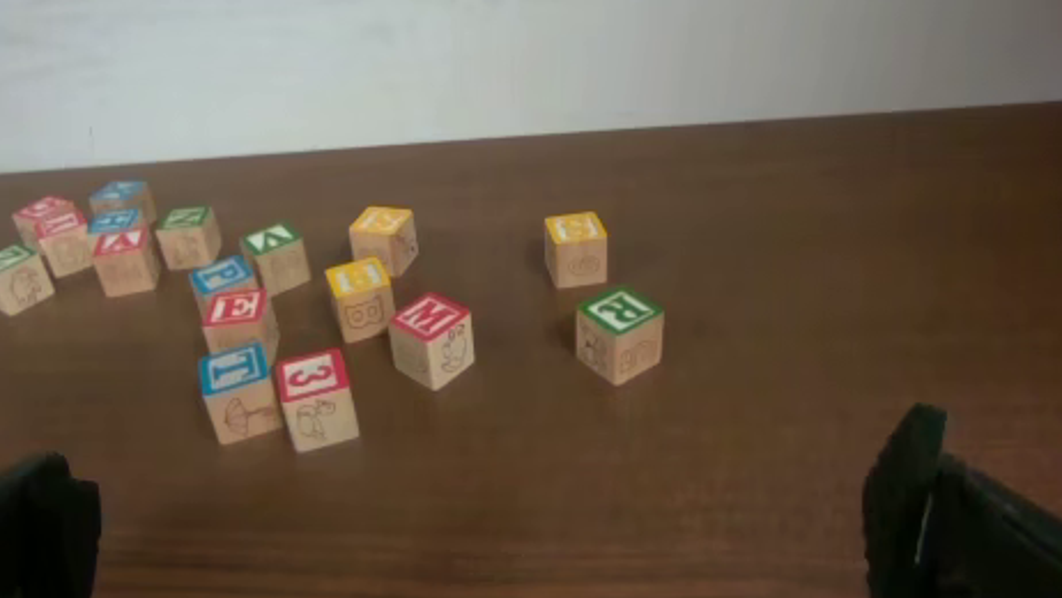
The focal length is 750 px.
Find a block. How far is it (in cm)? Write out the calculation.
Location: (621, 318)
Opposite edges: (615, 382), (623, 288)
Size in pixels = √((623 − 615)² + (382 − 288)²) = 94 px
Physical size ≈ 4.5 cm
Depth = focal length × physical size ÷ size in pixels = 750 × 4.5 ÷ 94 = 35.9 cm
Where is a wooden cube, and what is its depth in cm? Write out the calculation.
Location: (433, 346)
Opposite edges: (426, 295), (436, 389)
Size in pixels = √((436 − 426)² + (389 − 295)²) = 95 px
Physical size ≈ 4.6 cm
Depth = focal length × physical size ÷ size in pixels = 750 × 4.6 ÷ 95 = 36.3 cm
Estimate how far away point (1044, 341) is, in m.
0.354
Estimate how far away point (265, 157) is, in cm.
64.0
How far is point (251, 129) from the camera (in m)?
0.634
